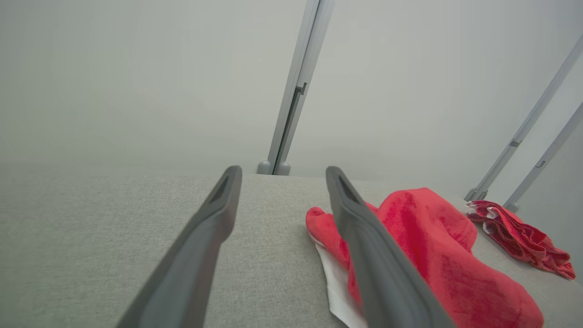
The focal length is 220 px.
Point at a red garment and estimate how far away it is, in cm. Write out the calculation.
Pixel: (525, 242)
Opposite edges: (512, 256), (531, 226)
Size in pixels = √((531 - 512)² + (256 - 226)²) = 36 px
Real size ≈ 6.0 cm
Depth = focal length × real size / size in pixels = 220 × 6.0 / 36 = 36.7 cm
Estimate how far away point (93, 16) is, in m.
0.43
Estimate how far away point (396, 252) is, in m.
0.06
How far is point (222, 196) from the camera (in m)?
0.08
